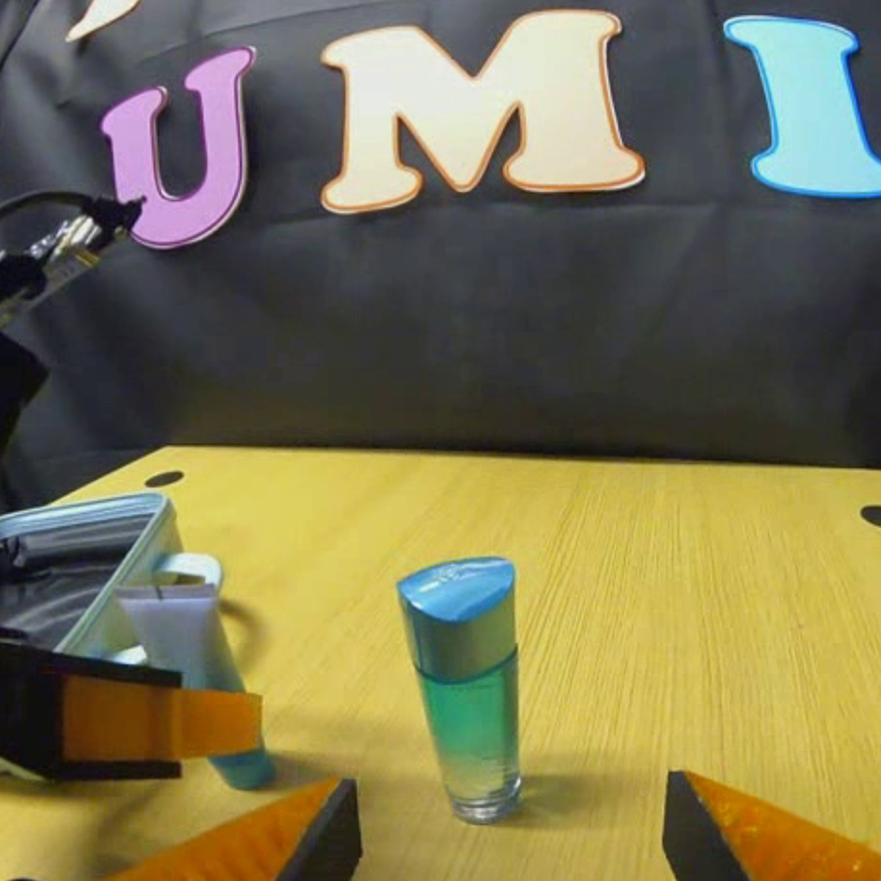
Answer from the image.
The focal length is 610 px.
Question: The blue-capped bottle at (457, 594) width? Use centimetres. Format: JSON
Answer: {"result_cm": 3.8}

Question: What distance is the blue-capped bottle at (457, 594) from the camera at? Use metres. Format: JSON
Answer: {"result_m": 0.215}

